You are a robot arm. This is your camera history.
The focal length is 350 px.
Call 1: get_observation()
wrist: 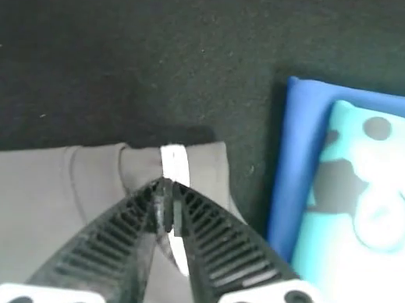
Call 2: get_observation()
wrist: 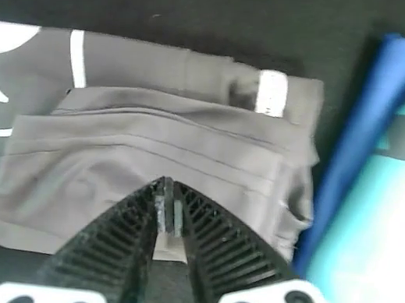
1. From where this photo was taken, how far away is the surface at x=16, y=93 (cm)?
about 16.7 cm
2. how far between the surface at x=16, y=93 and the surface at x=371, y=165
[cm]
about 17.4 cm
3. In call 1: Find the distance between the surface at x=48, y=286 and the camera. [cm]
about 7.5 cm
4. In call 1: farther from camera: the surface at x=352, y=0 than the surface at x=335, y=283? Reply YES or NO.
YES
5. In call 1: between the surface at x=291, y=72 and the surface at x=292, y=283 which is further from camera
the surface at x=291, y=72
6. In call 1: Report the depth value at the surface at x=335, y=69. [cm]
about 17.3 cm
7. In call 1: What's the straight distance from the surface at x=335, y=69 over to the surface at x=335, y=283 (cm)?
about 9.7 cm
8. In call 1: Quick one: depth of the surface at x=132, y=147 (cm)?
about 17.2 cm
